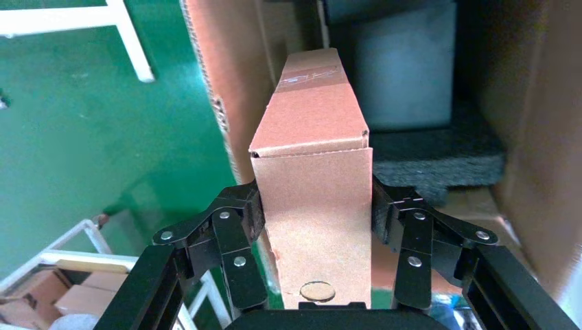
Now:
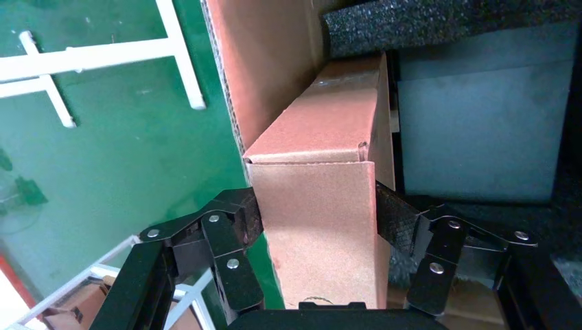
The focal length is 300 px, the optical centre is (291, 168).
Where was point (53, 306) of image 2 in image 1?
[2, 296]
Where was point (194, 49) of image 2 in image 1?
[138, 19]
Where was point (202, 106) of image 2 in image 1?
[150, 78]
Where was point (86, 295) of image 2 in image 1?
[38, 282]
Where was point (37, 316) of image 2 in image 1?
out of view
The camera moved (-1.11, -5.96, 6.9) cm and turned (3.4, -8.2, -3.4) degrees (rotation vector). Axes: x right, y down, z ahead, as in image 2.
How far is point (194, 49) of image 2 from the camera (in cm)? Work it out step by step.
Match in image 1: (138, 19)
Lens distortion: small
Corrected for the turn = (138, 19) rotated by (-3.4, 8.2, 3.4) degrees = (200, 41)
Disparity in y = 41 − 49 = -8 px, too small to triangulate
Estimated depth ≈ 98.9 cm
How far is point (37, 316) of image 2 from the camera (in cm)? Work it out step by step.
Match in image 1: out of view, so can't triangulate
Estimated depth ≈ 121.2 cm
